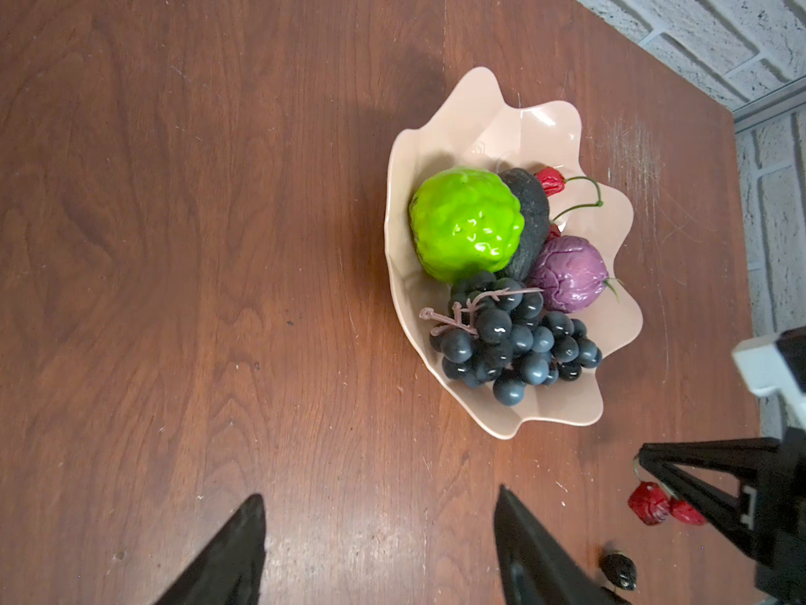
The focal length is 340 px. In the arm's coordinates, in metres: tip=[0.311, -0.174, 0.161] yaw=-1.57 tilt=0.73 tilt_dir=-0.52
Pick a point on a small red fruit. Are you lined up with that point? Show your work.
Small red fruit: at (647, 500)
Going straight down, the gripper lands at: (287, 426)
Offset right in the image ≈ 0.298 m
Offset up in the image ≈ -0.070 m
Image right, in the arm's axes = (cos(yaw), sin(yaw)) = (cos(-1.57), sin(-1.57)) = (0.001, -1.000)
Image up, in the arm's axes = (-sin(yaw), cos(yaw)) = (1.000, 0.001)
Move = offset right × image right + offset up × image up = 0.298 × (0.001, -1.000) + (-0.070) × (1.000, 0.001) = (-0.070, -0.298) m
Target = tip + move = (0.311, -0.174) + (-0.070, -0.298) = (0.241, -0.472) m
Distance to move = √((-0.070)² + (-0.298)²) = 0.306 m
Lined up (within 0.02 m)? 0.306 ≥ 0.02, so no
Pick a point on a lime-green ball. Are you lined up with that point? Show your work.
Lime-green ball: at (466, 208)
Going straight down, the gripper lands at: (287, 426)
Offset right in the image ≈ 0.098 m
Offset up in the image ≈ 0.133 m
Image right, in the arm's axes = (cos(yaw), sin(yaw)) = (cos(-1.57), sin(-1.57)) = (0.001, -1.000)
Image up, in the arm's axes = (-sin(yaw), cos(yaw)) = (1.000, 0.001)
Move = offset right × image right + offset up × image up = 0.098 × (0.001, -1.000) + 0.133 × (1.000, 0.001) = (0.133, -0.098) m
Target = tip + move = (0.311, -0.174) + (0.133, -0.098) = (0.444, -0.272) m
Distance to move = √(0.133² + (-0.098)²) = 0.165 m
Lined up (within 0.02 m)? 0.165 ≥ 0.02, so no
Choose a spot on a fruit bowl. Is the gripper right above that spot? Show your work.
Fruit bowl: at (479, 133)
Going straight down, the gripper lands at: (287, 426)
Offset right in the image ≈ 0.144 m
Offset up in the image ≈ 0.220 m
Image right, in the arm's axes = (cos(yaw), sin(yaw)) = (cos(-1.57), sin(-1.57)) = (0.001, -1.000)
Image up, in the arm's axes = (-sin(yaw), cos(yaw)) = (1.000, 0.001)
Move = offset right × image right + offset up × image up = 0.144 × (0.001, -1.000) + 0.220 × (1.000, 0.001) = (0.220, -0.144) m
Target = tip + move = (0.311, -0.174) + (0.220, -0.144) = (0.531, -0.318) m
Distance to move = √(0.220² + (-0.144)²) = 0.263 m
Lined up (within 0.02 m)? 0.263 ≥ 0.02, so no
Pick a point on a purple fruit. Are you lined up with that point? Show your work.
Purple fruit: at (569, 274)
Going straight down, the gripper lands at: (287, 426)
Offset right in the image ≈ 0.205 m
Offset up in the image ≈ 0.105 m
Image right, in the arm's axes = (cos(yaw), sin(yaw)) = (cos(-1.57), sin(-1.57)) = (0.001, -1.000)
Image up, in the arm's axes = (-sin(yaw), cos(yaw)) = (1.000, 0.001)
Move = offset right × image right + offset up × image up = 0.205 × (0.001, -1.000) + 0.105 × (1.000, 0.001) = (0.105, -0.205) m
Target = tip + move = (0.311, -0.174) + (0.105, -0.205) = (0.416, -0.379) m
Distance to move = √(0.105² + (-0.205)²) = 0.230 m
Lined up (within 0.02 m)? 0.230 ≥ 0.02, so no
